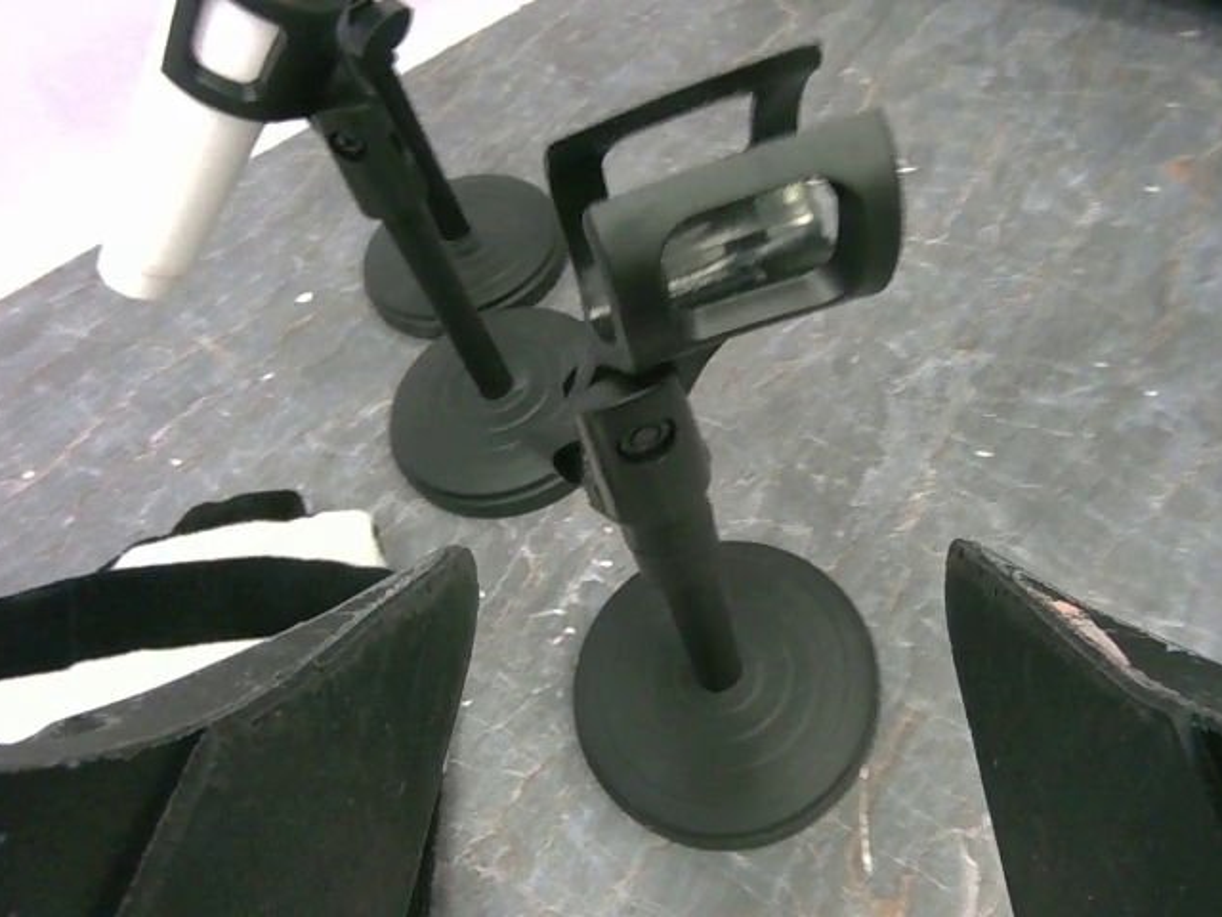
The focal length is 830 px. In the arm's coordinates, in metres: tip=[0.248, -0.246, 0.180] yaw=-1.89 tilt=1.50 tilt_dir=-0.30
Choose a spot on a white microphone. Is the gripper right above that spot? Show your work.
White microphone: pixel (186, 153)
Spot straight below the gripper: (782, 783)
Error right in the image ≈ -0.160 m
Error up in the image ≈ 0.149 m
Image right, in the arm's axes = (cos(yaw), sin(yaw)) = (cos(-1.89), sin(-1.89)) = (-0.314, -0.949)
Image up, in the arm's axes = (-sin(yaw), cos(yaw)) = (0.949, -0.314)
Move = error right * image right + error up * image up = -0.160 * (-0.314, -0.949) + 0.149 * (0.949, -0.314) = (0.192, 0.105) m
Target = tip + move = (0.248, -0.246) + (0.192, 0.105) = (0.440, -0.141) m
Distance to move = sqrt(0.192^2 + 0.105^2) = 0.219 m
Lined up (within 0.02 m)? 0.219 >= 0.02, so no
